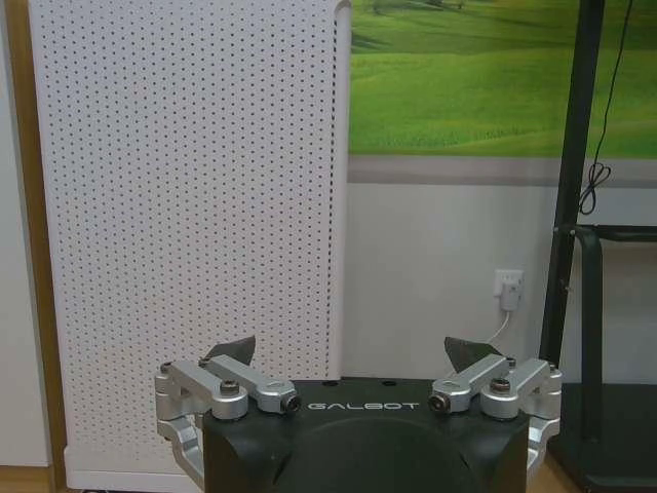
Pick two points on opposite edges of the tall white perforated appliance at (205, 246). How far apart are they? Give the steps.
True size ≈ 54.4 cm
Endpoints: (50, 246), (343, 246)
Size in pixels = 343 − 50 = 293 px
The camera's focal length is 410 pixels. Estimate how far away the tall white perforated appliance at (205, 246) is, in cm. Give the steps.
Distance from the camera = focal length × true size / size in pixels = 410 × 54.4 / 293 = 76.1 cm
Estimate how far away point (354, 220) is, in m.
1.244
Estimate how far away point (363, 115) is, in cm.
119.2
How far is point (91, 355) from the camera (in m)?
0.780
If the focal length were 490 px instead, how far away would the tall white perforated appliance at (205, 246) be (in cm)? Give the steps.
Distance from the camera = focal length × true size / size in pixels = 490 × 54.4 / 293 = 91.0 cm
